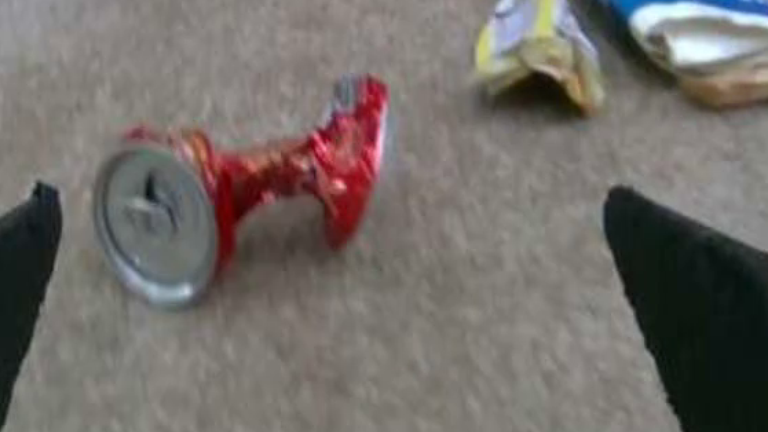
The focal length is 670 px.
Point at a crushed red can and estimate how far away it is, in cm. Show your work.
Position in the image: (172, 197)
Edge pixels: (97, 232), (384, 161)
Apparent size = √((384 - 97)² + (232 - 161)²) = 296 px
Actual size ≈ 12.0 cm
Depth = focal length · actual size / apparent size = 670 · 12.0 / 296 = 27.2 cm
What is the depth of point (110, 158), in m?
0.262
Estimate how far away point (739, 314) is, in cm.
9.3
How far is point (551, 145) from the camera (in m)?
0.339
